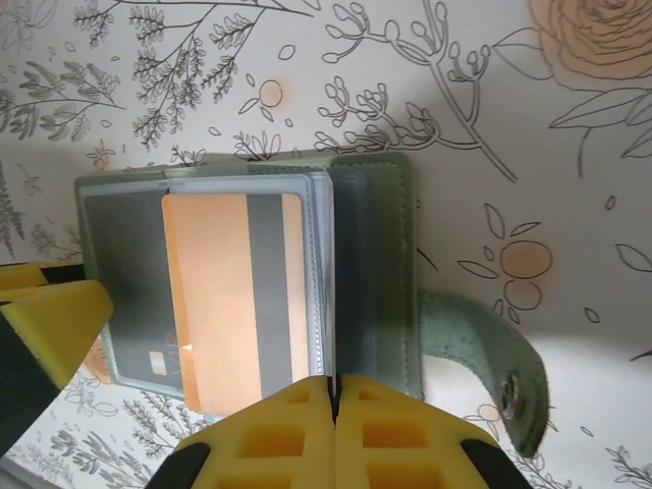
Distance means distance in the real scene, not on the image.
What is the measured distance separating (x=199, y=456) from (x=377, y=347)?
0.079 m

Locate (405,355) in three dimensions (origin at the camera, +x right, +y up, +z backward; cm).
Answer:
(2.5, -3.5, -12.7)

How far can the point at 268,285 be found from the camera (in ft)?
0.436

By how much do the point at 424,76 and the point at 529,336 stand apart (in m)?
0.079

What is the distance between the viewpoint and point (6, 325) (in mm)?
127

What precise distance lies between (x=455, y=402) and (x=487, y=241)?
2.10 inches

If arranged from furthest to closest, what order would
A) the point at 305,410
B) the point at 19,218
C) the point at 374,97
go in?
the point at 19,218, the point at 374,97, the point at 305,410

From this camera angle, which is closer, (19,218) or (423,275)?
(423,275)

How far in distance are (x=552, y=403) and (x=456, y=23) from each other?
0.355 feet

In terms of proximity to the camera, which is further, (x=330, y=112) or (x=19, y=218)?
(x=19, y=218)

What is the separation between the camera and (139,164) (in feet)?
0.548

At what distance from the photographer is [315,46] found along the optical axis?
0.122 m

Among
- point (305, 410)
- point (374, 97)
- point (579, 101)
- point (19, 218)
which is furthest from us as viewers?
point (19, 218)

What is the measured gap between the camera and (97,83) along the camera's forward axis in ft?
0.553

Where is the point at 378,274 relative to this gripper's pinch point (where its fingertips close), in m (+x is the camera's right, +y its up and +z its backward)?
(0.014, 0.026, -0.031)

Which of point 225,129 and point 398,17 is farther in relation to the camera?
point 225,129

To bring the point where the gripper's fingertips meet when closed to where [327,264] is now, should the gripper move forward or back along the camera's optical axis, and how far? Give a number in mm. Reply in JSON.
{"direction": "forward", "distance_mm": 30}

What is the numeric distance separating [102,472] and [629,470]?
266 millimetres

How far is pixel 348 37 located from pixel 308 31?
0.014m

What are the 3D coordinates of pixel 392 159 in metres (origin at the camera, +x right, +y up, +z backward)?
(0.019, 0.025, -0.118)

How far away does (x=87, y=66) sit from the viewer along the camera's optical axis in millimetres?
169

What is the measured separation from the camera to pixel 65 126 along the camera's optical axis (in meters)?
0.184

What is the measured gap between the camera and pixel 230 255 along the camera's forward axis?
13.6 centimetres

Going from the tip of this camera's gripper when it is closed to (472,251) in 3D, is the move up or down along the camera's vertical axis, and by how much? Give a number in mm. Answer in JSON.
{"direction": "up", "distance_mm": 34}

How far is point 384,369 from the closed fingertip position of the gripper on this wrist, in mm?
41

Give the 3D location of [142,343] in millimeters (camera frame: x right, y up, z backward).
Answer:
(-84, -45, -178)

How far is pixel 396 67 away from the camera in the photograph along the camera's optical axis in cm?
11.2
